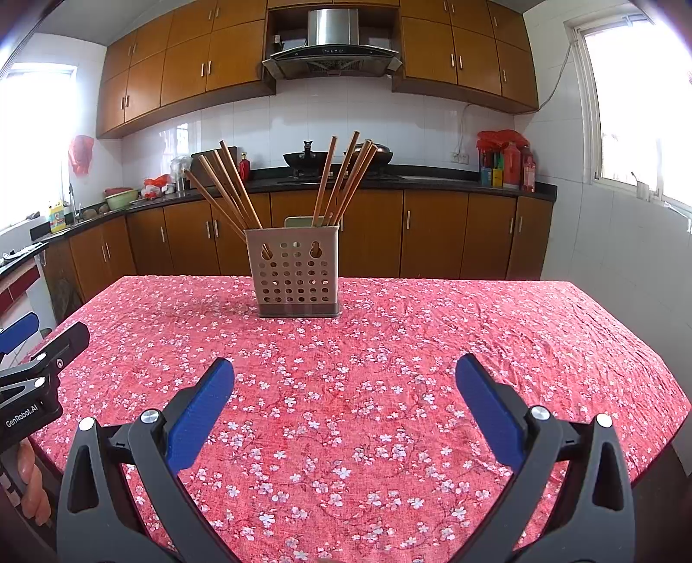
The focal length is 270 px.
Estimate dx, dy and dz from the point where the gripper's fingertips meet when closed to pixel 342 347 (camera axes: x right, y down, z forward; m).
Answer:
(-0.005, 0.051, 0.222)

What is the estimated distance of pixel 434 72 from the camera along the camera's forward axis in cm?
130.8

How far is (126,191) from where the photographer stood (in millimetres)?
1610

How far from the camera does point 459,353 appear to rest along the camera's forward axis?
328 millimetres

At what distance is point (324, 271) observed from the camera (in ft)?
1.295

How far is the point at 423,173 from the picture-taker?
1.942 m

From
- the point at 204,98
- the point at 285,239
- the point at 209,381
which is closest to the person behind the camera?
the point at 209,381

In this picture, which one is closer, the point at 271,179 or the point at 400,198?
the point at 400,198

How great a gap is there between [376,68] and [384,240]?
128.0cm

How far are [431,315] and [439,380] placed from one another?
15.3 cm

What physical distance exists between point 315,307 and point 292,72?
75.49 inches

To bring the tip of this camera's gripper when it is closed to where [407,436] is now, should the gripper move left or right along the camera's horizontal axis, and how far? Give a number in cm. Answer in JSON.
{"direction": "right", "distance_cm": 5.8}

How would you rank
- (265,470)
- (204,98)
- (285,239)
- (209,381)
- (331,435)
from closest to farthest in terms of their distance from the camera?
(209,381), (265,470), (331,435), (285,239), (204,98)

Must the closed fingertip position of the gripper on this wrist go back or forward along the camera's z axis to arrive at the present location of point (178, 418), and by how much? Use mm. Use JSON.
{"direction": "back", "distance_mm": 65}

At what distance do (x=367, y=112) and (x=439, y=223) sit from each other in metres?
1.046

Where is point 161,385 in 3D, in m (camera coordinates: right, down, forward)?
(-0.231, 0.131, 0.259)

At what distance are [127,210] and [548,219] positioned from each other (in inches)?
120.80

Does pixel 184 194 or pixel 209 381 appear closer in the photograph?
pixel 209 381

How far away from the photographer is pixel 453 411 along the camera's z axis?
24.1 centimetres

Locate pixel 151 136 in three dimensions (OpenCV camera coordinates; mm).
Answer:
(-1783, -1331, 1698)

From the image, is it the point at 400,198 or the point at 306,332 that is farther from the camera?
the point at 400,198

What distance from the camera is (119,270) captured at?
1385 millimetres

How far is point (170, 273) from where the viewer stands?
1619 millimetres

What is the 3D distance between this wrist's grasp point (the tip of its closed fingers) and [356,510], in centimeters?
14.5

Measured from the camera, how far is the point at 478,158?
6.195 ft

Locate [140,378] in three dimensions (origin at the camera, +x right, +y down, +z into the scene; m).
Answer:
(-0.273, 0.129, 0.261)

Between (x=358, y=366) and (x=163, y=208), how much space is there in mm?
1751
